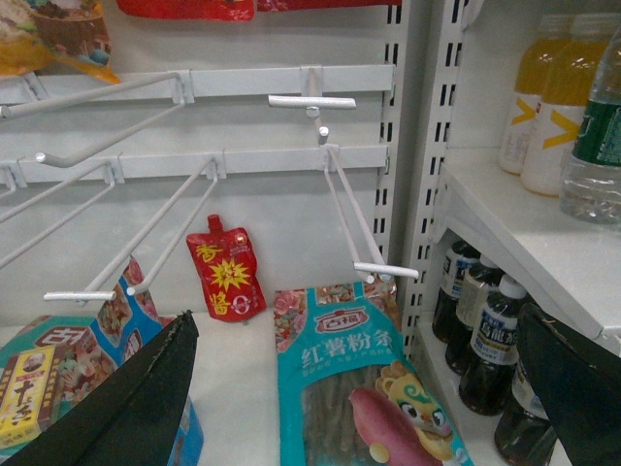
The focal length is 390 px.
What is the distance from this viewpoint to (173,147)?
1.638 feet

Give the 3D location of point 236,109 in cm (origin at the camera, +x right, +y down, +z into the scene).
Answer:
(-10.4, -16.8, 48.4)

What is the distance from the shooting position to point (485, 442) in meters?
0.50

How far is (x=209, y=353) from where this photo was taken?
568 millimetres

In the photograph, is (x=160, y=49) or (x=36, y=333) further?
(x=36, y=333)

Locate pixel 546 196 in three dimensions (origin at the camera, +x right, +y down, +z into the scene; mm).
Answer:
(262, -55, 448)

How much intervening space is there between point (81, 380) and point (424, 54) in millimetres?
522

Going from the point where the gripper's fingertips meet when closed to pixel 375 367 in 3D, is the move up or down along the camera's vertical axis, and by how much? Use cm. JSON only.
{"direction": "down", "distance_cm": 12.8}

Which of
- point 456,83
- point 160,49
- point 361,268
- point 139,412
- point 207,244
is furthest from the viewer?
point 207,244

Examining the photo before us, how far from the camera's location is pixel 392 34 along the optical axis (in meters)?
0.47

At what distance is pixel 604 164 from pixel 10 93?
0.62 m

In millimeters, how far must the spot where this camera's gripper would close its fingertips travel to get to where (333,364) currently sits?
416

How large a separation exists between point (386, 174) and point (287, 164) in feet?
0.50

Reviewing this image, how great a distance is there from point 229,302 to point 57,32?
394mm

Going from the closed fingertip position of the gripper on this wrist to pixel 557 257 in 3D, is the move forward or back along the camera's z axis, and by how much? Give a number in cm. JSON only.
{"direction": "forward", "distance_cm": 23.7}

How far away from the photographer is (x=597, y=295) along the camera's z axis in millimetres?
289

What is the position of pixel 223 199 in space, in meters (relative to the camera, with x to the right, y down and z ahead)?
(-0.135, -0.063, 0.549)

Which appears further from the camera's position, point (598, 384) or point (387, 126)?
point (387, 126)

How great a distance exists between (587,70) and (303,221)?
380 mm

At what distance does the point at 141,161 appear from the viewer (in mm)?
486

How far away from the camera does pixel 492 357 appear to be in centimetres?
48.4

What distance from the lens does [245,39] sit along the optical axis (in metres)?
0.45

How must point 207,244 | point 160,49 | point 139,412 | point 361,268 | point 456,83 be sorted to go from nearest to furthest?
1. point 139,412
2. point 361,268
3. point 160,49
4. point 456,83
5. point 207,244

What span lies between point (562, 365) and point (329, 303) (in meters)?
0.54

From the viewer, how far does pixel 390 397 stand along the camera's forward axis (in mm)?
444

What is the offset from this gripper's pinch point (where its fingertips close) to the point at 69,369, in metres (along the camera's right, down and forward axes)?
(-0.184, 0.065, 0.172)
